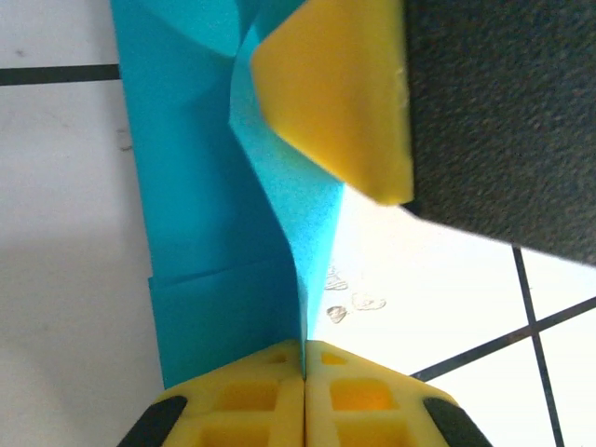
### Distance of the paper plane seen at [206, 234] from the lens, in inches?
3.6

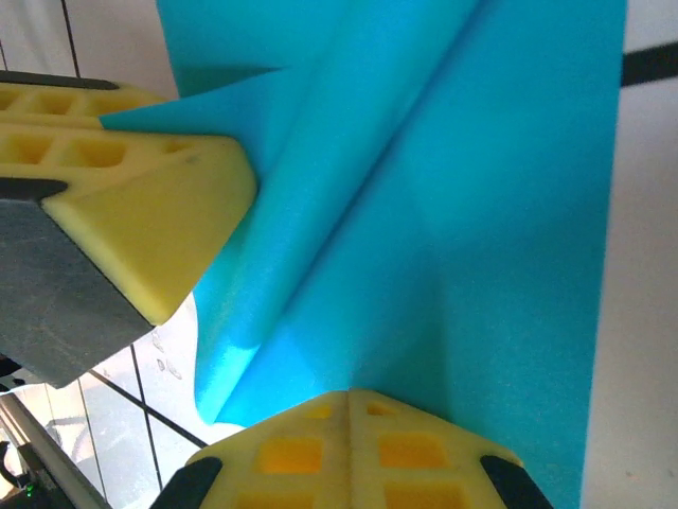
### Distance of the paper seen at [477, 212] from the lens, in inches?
2.7

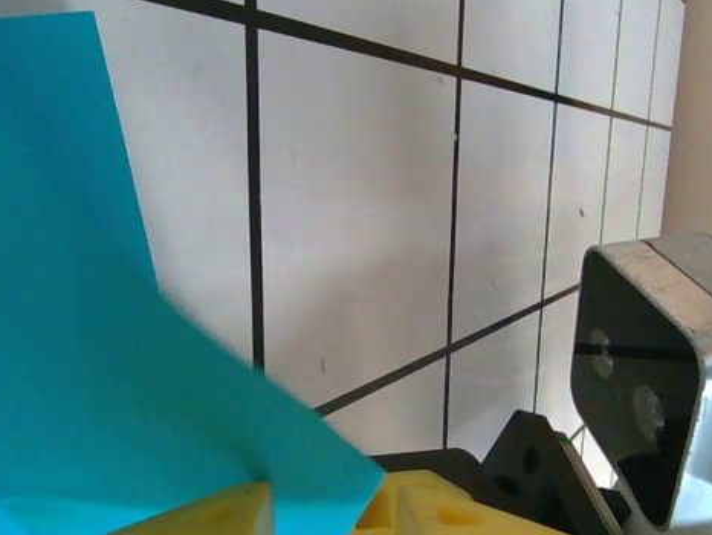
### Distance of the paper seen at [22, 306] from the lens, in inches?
3.4

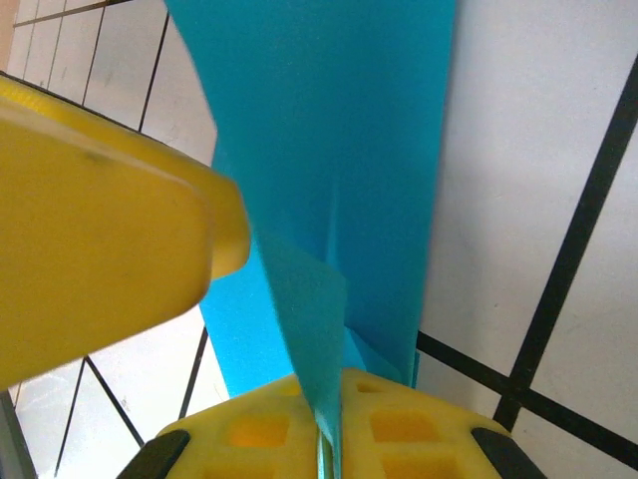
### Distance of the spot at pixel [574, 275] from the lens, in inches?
2.9

